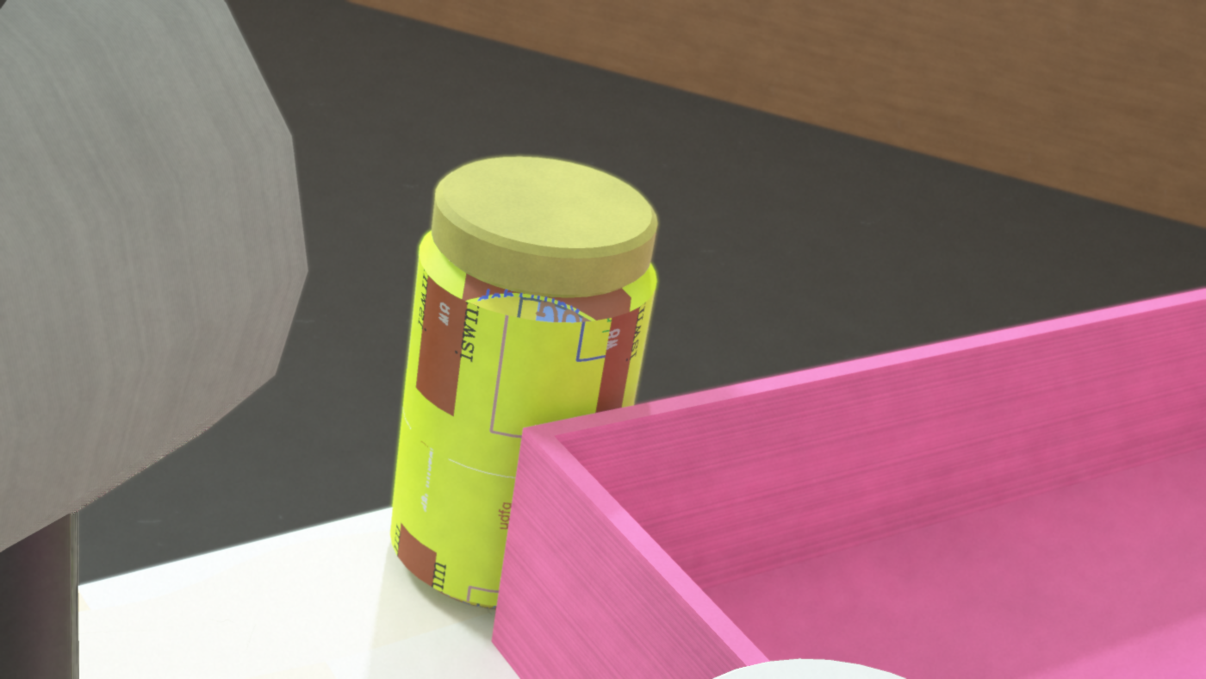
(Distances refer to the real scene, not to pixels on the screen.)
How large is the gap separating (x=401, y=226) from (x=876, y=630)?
1.983 m

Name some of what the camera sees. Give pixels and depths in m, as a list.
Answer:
- jar (511,348): 0.442 m

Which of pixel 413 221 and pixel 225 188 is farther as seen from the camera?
pixel 413 221

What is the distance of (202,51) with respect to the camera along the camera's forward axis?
242mm

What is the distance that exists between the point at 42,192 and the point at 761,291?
7.323 ft

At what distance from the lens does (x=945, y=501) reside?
1.836 feet

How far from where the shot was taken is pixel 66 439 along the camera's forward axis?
0.735 feet

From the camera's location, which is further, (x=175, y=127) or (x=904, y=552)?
(x=904, y=552)

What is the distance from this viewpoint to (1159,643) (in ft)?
1.713

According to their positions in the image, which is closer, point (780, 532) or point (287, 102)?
point (780, 532)

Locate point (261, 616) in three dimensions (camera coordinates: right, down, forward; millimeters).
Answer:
(-99, 80, 474)

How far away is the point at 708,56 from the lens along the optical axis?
308.5 centimetres

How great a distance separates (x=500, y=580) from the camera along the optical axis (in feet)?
1.573

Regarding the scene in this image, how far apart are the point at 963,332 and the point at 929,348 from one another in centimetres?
193.4

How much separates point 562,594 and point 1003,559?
0.604 feet

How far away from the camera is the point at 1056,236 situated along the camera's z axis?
2.774m

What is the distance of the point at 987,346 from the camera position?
0.528 meters

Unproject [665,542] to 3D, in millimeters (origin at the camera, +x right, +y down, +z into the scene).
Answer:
(19, 61, 490)
